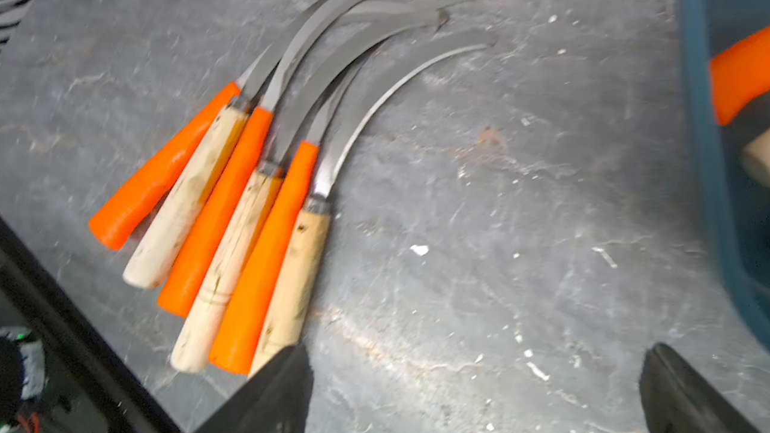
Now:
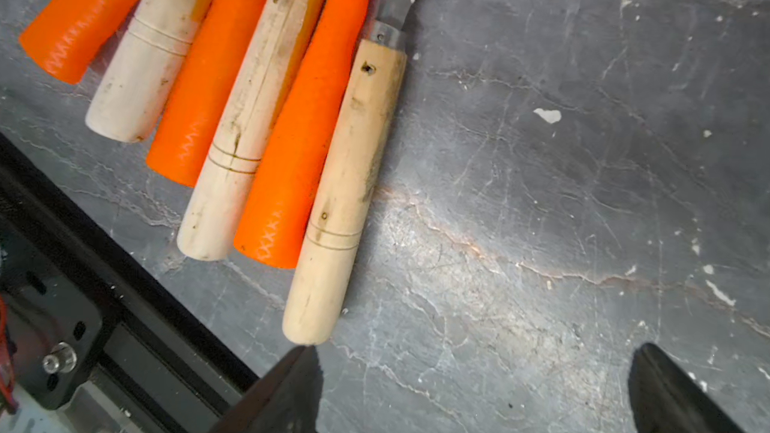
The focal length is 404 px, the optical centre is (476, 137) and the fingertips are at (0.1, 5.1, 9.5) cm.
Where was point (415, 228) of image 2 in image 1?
[335, 338]
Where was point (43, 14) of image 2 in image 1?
[107, 204]
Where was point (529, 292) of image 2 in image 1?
[412, 382]
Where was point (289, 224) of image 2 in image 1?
[247, 339]
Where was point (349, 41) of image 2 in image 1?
[294, 210]
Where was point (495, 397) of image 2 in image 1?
out of view
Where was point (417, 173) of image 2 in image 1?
[337, 296]
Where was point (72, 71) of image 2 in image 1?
[118, 241]
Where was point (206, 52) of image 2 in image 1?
[204, 224]
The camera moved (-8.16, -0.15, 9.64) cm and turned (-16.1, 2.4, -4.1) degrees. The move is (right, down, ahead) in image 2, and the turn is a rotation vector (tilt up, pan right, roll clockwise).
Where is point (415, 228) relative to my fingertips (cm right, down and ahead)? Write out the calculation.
In image 1: (335, 338)
Lens distortion: small
Corrected for the turn = (335, 338) rotated by (16.1, -2.4, 4.1) degrees = (320, 203)
Shift in x = 320 − 415 = -95 px
Pixels from centre = 320 − 476 = -156 px
Depth = (focal length × move right − pixels from centre × move ahead) / shift = (404 × (-8.16) − (-156) × 9.64) / (-95) = (-3296.64 − (-1503.84)) / (-95) = -1792.8 / (-95) = 18.9 cm
Right of the camera ≈ -2.9 cm
Down from the camera ≈ 3.9 cm
Offset = (right, down, depth) − fingertips = (-2.9, 3.9, 18.9) − (0.1, 5.1, 9.5) = (-3.0, -1.2, 9.4) cm
If I closed now, would that point be between the fingertips? no
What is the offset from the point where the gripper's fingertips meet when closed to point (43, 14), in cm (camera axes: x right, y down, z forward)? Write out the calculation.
In image 1: (107, 204)
Lens distortion: small, but non-square pixels can throw off triangulation
Depth ≈ 19.3 cm
Right of the camera ≈ -20.8 cm
Down from the camera ≈ -5.5 cm
Offset = (right, down, depth) − fingertips = (-20.8, -5.5, 19.3) − (0.1, 5.1, 9.5) = (-20.9, -10.6, 9.8) cm
If I closed now, would that point be between the fingertips? no
